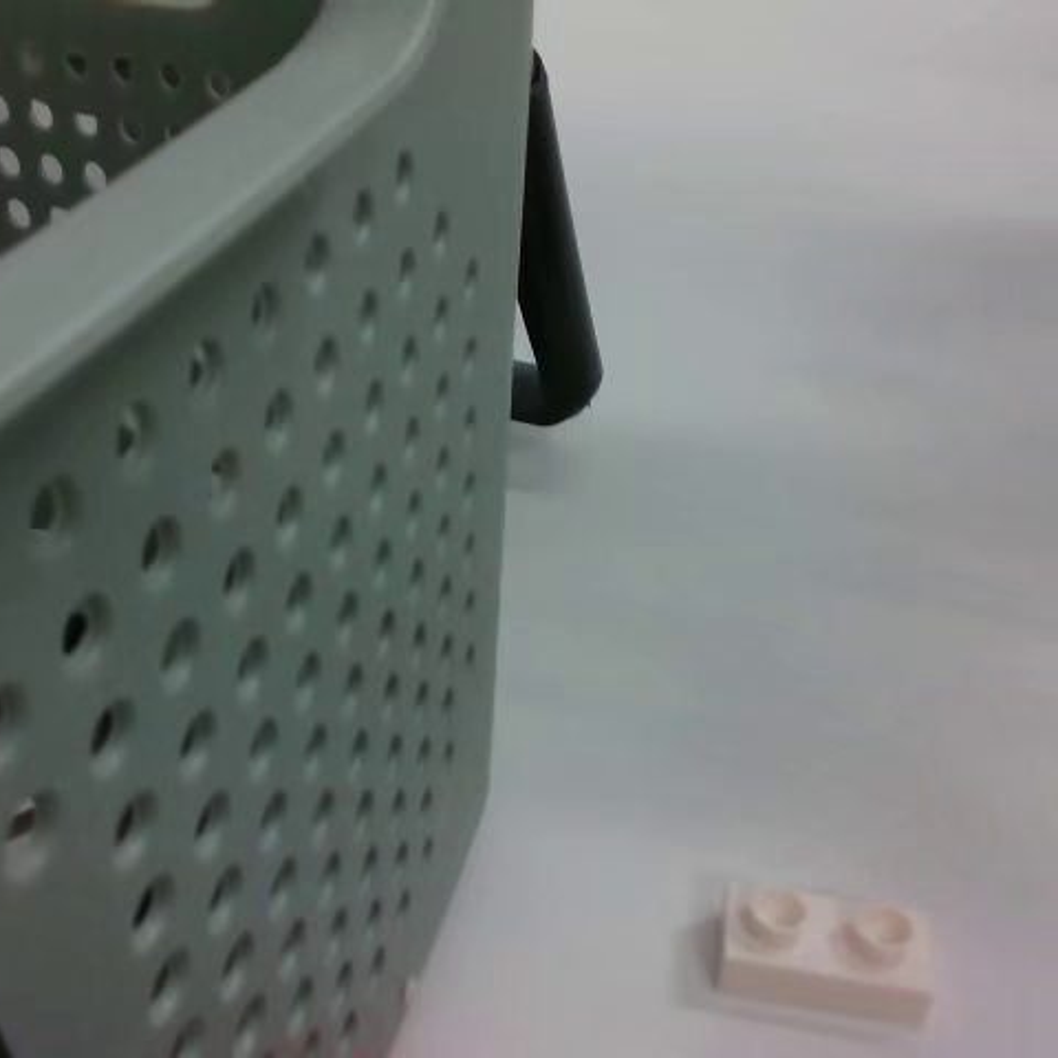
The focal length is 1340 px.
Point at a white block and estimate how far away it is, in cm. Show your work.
Position in the image: (821, 955)
Edge pixels: (817, 1009), (837, 899)
Apparent span = √((837 - 817)² + (1009 - 899)²) = 112 px
Actual span ≈ 1.8 cm
Depth = focal length · actual span / apparent span = 1340 · 1.8 / 112 = 21.5 cm
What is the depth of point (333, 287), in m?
0.122
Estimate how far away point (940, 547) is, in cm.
30.1
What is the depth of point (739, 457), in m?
0.334
